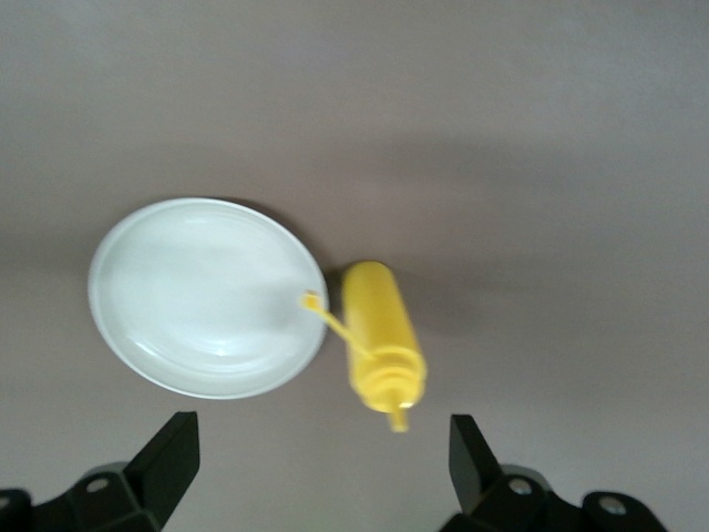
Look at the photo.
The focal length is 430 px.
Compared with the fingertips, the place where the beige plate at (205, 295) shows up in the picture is higher.
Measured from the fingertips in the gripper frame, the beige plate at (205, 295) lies 0.13 m to the left, 0.01 m up and 0.23 m forward.
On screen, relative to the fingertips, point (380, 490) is lower.
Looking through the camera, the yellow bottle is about 0.29 m away.
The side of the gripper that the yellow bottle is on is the right.
